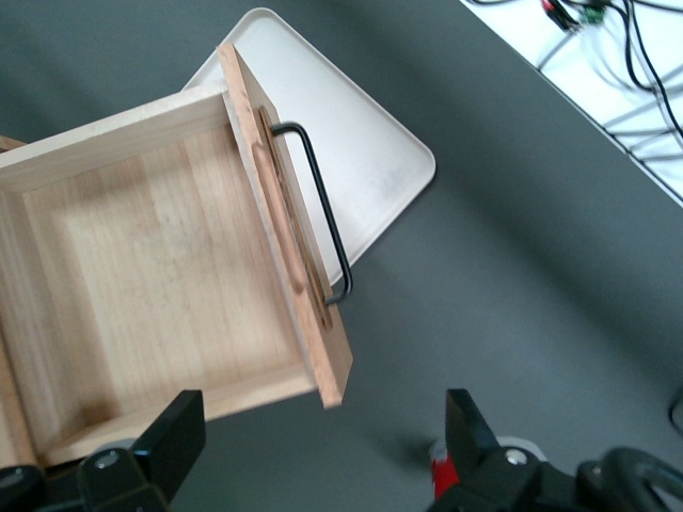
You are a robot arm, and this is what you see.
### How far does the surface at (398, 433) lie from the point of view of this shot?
62.0 centimetres.

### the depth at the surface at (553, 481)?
9.4 centimetres.

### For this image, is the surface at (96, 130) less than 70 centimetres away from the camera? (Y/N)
Y.

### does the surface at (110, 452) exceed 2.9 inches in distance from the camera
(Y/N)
Y.

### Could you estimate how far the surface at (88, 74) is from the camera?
65.8 centimetres.

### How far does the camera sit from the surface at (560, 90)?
58.2 centimetres.

